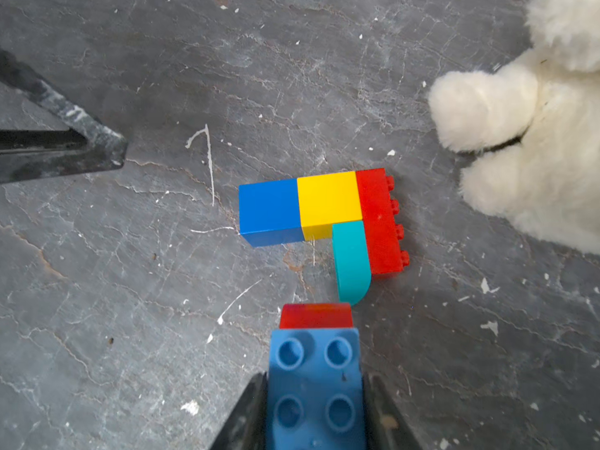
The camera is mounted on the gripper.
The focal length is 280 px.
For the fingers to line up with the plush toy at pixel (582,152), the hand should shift 0.131 meters right.
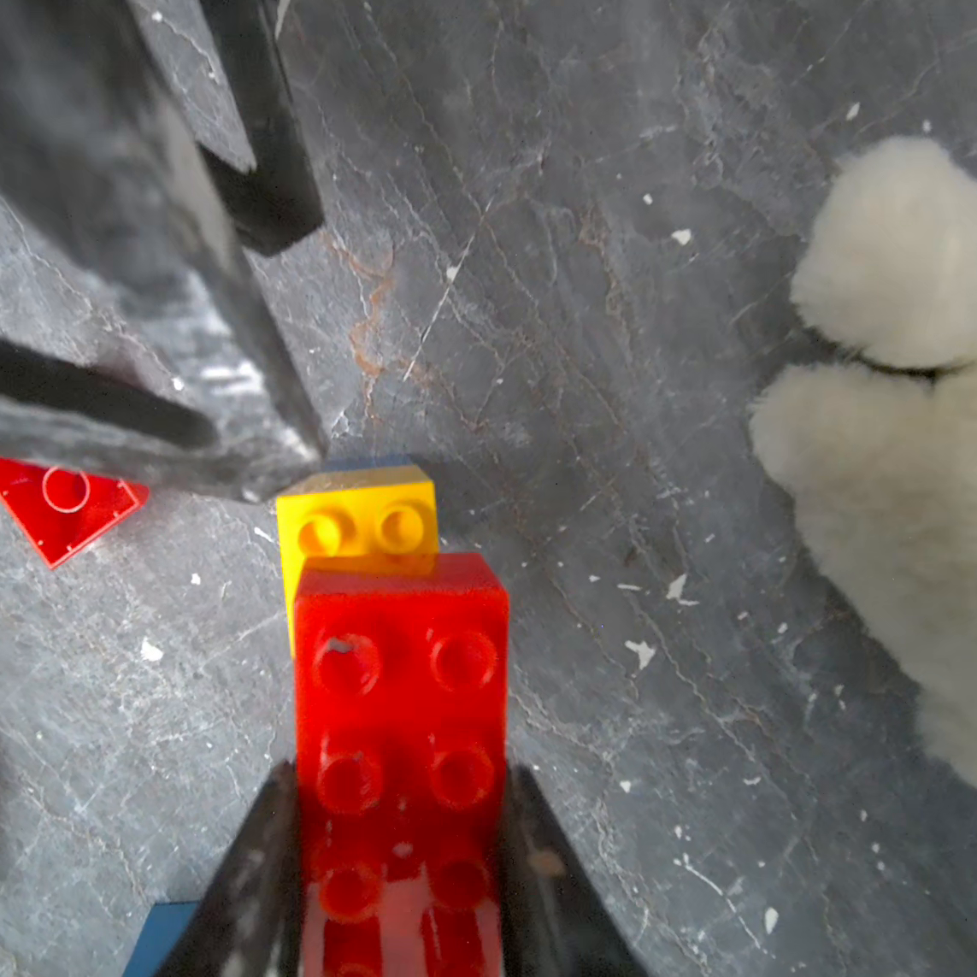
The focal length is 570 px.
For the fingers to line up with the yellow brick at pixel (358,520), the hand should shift 0.010 meters left.
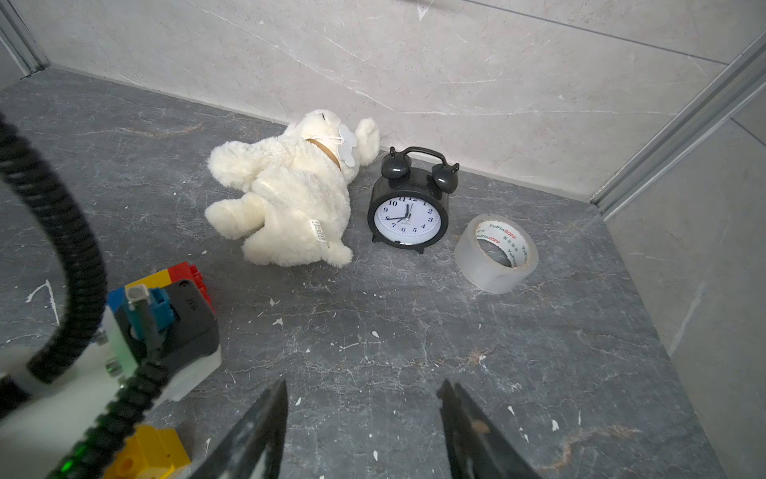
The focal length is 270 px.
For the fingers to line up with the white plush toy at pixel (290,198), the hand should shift 0.076 meters left.
